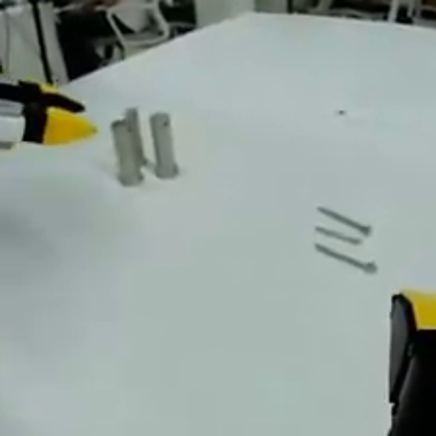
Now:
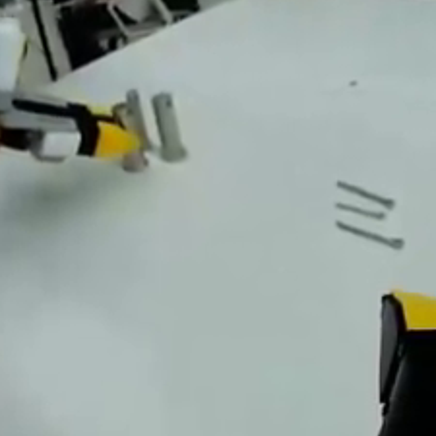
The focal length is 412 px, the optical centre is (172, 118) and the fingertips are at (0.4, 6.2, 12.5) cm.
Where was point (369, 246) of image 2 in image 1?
[345, 269]
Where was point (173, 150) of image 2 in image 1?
[167, 167]
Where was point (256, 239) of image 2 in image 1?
[241, 256]
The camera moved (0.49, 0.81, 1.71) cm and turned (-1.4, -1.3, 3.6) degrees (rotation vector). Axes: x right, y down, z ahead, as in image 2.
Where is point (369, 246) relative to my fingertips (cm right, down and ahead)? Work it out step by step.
Match in image 1: (345, 269)
Lens distortion: too large to triangulate
Depth ≈ 24.1 cm
Right of the camera ≈ 13.1 cm
Down from the camera ≈ 8.5 cm
From the fingertips = (right, down, depth) - fingertips = (13.1, 8.5, 24.1) - (0.4, 6.2, 12.5) = (12.7, 2.3, 11.6) cm
Between the fingers? no
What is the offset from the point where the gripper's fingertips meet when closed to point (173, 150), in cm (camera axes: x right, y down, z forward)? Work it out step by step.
Match in image 1: (167, 167)
Lens distortion: small
Without the rotation = (167, 167) rotated by (1.4, 1.3, -3.6) degrees = (179, 157)
Disparity in y = 157 - 150 = 7 px, too small to triangulate
Depth ≈ 38.8 cm
Right of the camera = (x - centre x) × depth / focal length = (173 - 172) × 38.8 / 412 = 0.1 cm
Down from the camera = (y - centre y) × depth / focal length = (150 - 118) × 38.8 / 412 = 3.0 cm
From the fingertips = (right, down, depth) - fingertips = (0.1, 3.0, 38.8) - (0.4, 6.2, 12.5) = (-0.3, -3.2, 26.3) cm
Between the fingers? no
